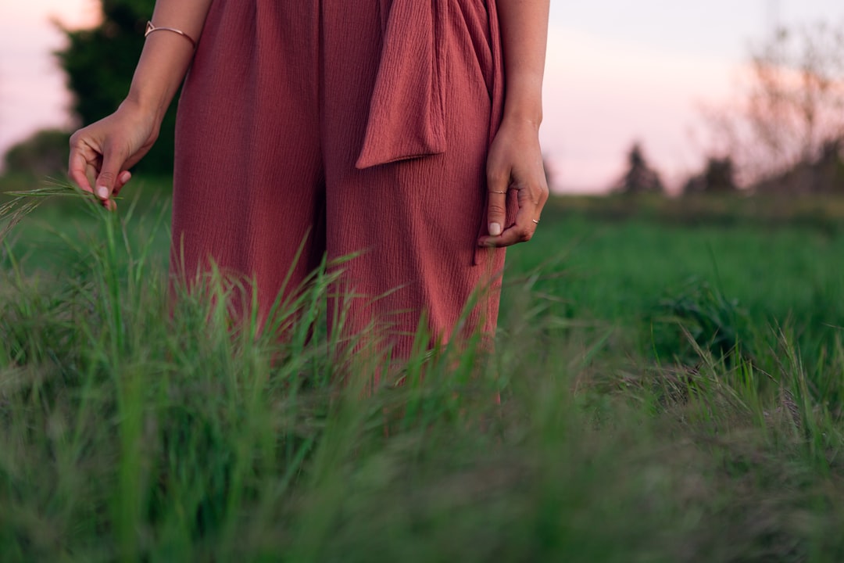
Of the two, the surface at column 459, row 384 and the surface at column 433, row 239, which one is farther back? The surface at column 433, row 239
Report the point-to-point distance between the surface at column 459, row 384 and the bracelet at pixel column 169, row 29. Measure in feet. Approximately 2ft
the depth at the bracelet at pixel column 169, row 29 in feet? Approximately 4ft
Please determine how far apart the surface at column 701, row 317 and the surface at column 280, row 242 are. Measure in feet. Approximately 3ft
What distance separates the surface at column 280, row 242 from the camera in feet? Approximately 4ft
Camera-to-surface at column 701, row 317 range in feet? Approximately 6ft
